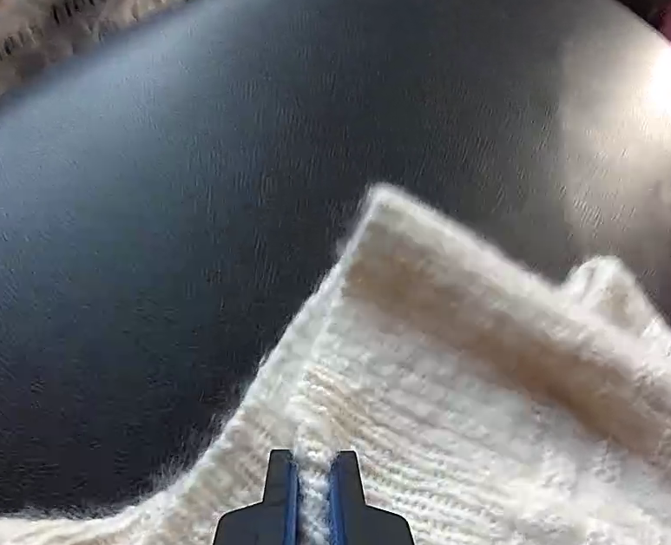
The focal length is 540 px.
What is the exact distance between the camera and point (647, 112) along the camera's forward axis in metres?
0.395

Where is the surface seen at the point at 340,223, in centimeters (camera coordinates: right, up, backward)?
(0.2, 2.3, -24.6)

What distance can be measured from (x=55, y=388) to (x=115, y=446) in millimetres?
32

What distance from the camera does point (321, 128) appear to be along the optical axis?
0.276m

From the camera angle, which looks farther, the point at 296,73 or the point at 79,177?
the point at 296,73

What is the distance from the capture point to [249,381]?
19.4 centimetres

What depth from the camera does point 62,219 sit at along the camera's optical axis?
20.9 cm

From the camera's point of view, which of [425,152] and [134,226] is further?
[425,152]

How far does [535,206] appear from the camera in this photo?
0.944ft

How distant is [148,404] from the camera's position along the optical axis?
0.180 metres

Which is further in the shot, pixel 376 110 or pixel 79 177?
pixel 376 110

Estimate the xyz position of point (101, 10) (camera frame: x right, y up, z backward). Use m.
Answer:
(-0.222, 0.260, -0.440)

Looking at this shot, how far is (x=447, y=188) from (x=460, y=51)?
14.2cm

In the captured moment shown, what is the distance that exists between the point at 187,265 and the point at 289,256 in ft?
0.143

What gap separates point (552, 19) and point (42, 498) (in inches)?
20.62

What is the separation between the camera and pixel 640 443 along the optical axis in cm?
17.9

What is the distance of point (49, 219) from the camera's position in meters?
0.207

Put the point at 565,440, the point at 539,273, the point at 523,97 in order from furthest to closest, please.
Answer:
1. the point at 523,97
2. the point at 539,273
3. the point at 565,440

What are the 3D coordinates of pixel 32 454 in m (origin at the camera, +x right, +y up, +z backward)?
(-0.107, -0.063, -0.159)

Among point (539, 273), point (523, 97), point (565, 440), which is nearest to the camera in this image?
point (565, 440)

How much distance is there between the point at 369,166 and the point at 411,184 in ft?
0.076

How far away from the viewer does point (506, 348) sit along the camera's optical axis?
0.183 meters

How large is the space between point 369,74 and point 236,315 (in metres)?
0.183
